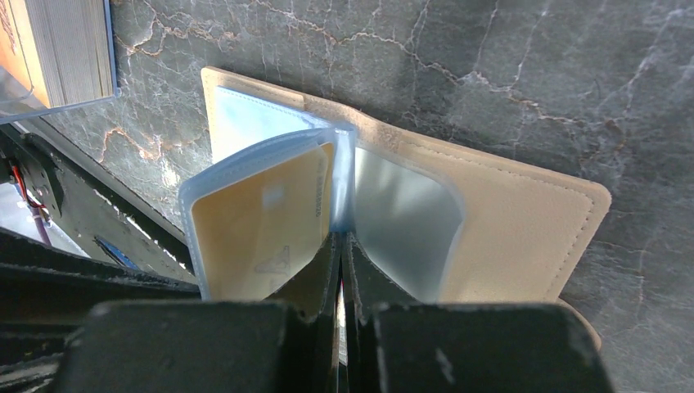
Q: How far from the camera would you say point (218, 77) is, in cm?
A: The camera is 15.7 cm from point (218, 77).
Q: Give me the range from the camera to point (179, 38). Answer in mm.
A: Roughly 165 mm.
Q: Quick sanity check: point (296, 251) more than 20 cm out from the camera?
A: No
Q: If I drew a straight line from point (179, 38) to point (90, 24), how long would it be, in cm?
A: That's roughly 5.7 cm.
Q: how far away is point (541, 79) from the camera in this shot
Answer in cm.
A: It's roughly 9.1 cm from the lens.
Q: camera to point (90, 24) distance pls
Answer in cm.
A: 18.0 cm from the camera.
